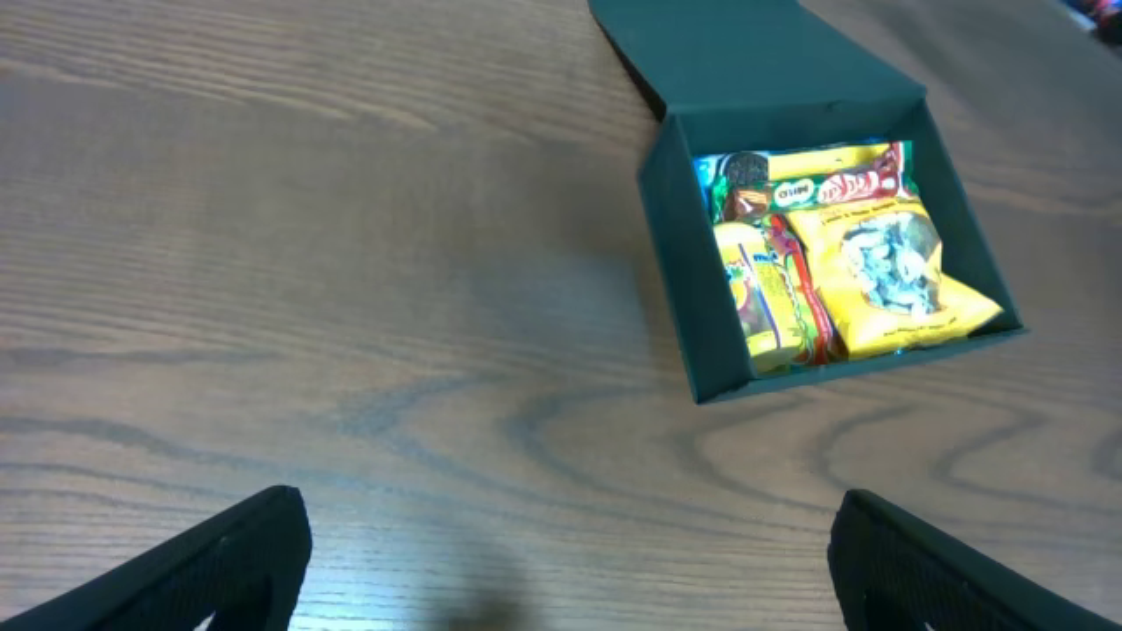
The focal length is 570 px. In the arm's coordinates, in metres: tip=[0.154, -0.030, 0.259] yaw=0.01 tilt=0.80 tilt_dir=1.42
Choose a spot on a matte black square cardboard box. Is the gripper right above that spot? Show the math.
Matte black square cardboard box: at (754, 77)
Where the gripper would land: (488, 511)
Offset right in the picture ≈ 0.175 m
Offset up in the picture ≈ 0.300 m
Picture right, in the arm's axes = (cos(yaw), sin(yaw)) = (cos(0.01), sin(0.01)) = (1.000, 0.010)
Picture up, in the arm's axes = (-sin(yaw), cos(yaw)) = (-0.010, 1.000)
Move = offset right × picture right + offset up × picture up = 0.175 × (1.000, 0.010) + 0.300 × (-0.010, 1.000) = (0.172, 0.302) m
New position = tip + move = (0.154, -0.030) + (0.172, 0.302) = (0.326, 0.272) m
Distance to move = √(0.172² + 0.302²) = 0.348 m
Lined up (within 0.02 m)? 0.348 ≥ 0.02, so no
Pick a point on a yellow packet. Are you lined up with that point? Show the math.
Yellow packet: at (898, 305)
Where the gripper would land: (488, 511)
Offset right in the picture ≈ 0.255 m
Offset up in the picture ≈ 0.127 m
Picture right, in the arm's axes = (cos(yaw), sin(yaw)) = (cos(0.01), sin(0.01)) = (1.000, 0.010)
Picture up, in the arm's axes = (-sin(yaw), cos(yaw)) = (-0.010, 1.000)
Move = offset right × picture right + offset up × picture up = 0.255 × (1.000, 0.010) + 0.127 × (-0.010, 1.000) = (0.254, 0.130) m
New position = tip + move = (0.154, -0.030) + (0.254, 0.130) = (0.408, 0.100) m
Distance to move = √(0.254² + 0.130²) = 0.285 m
Lined up (within 0.02 m)? 0.285 ≥ 0.02, so no
